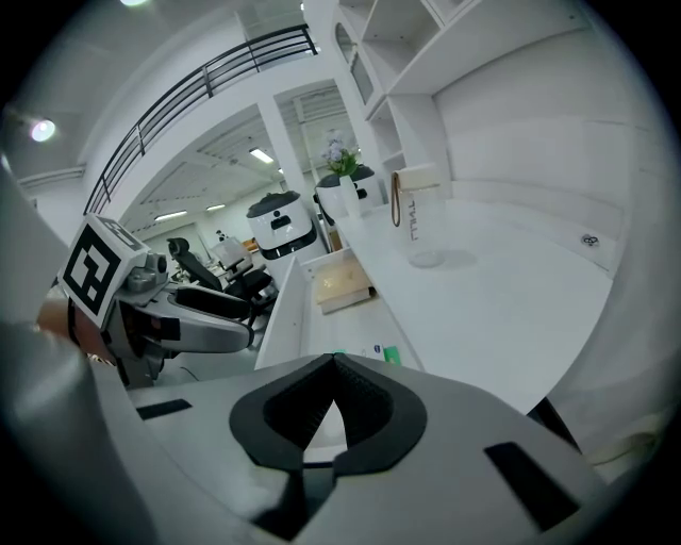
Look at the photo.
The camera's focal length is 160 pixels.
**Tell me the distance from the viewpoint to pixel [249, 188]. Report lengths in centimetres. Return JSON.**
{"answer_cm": 373.8}

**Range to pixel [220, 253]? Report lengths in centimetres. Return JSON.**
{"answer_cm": 159.9}

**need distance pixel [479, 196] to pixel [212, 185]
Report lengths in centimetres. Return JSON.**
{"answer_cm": 516.3}

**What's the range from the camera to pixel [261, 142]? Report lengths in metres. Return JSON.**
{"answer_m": 2.580}

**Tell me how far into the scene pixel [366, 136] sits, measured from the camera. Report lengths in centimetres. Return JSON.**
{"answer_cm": 132.1}

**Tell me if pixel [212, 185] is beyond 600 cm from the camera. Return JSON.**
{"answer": false}

